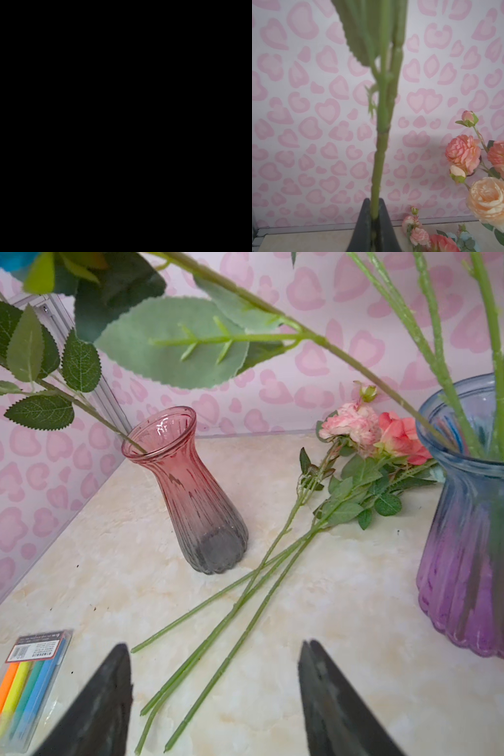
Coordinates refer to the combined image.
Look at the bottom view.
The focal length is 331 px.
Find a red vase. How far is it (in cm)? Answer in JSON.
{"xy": [193, 504], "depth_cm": 42.6}
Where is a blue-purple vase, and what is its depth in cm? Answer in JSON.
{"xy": [495, 533], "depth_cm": 23.5}
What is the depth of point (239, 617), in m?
0.423
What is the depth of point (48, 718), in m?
0.419
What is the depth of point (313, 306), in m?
0.542
